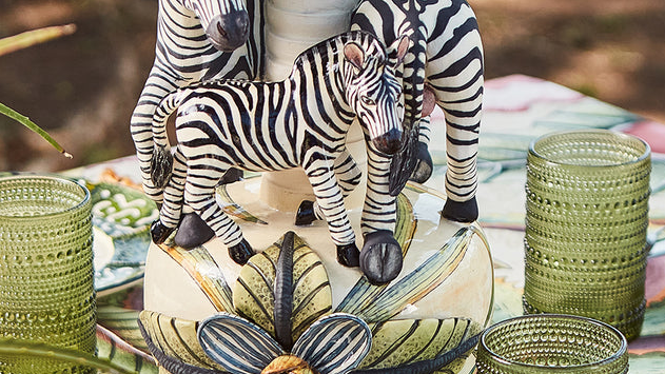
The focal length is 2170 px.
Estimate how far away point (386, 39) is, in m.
1.169
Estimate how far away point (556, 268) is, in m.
1.436
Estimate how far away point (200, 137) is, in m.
1.208
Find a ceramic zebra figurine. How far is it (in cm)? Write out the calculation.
Position in the image: (279, 138)
Opposite edges: (152, 227), (398, 74)
Size in the image = sqrt((398 - 152)^2 + (227 - 74)^2) = 290 px
Physical size: about 16.1 cm
Depth = focal length * physical size / size in the image = 2170 * 16.1 / 290 = 120.5 cm
